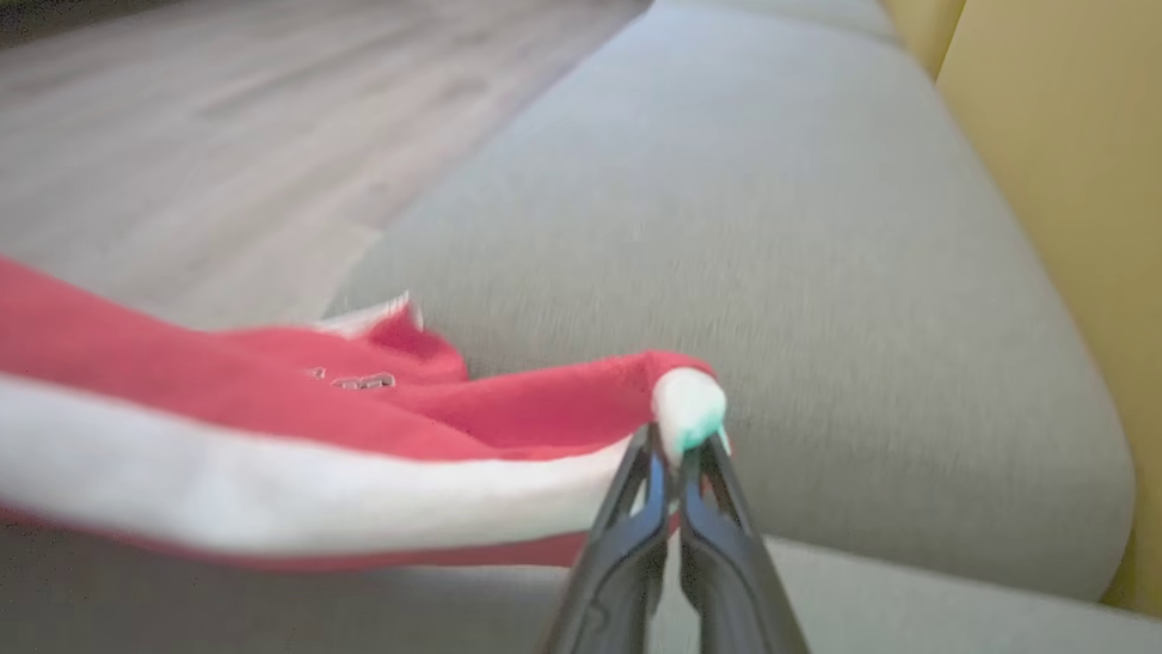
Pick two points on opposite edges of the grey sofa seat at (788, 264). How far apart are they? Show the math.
Actual span ≈ 56.7 cm
Opposite edges: (512, 124), (1120, 433)
Span in the image = √((1120 - 512)² + (433 - 124)²) = 682 px
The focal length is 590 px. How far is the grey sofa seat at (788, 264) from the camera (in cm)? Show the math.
Distance from the camera = focal length · actual span / span in the image = 590 · 56.7 / 682 = 49.1 cm
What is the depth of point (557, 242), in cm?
40.5
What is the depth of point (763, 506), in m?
0.351
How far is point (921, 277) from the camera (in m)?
0.434
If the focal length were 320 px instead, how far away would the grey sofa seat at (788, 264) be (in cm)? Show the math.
Distance from the camera = focal length · actual span / span in the image = 320 · 56.7 / 682 = 26.6 cm
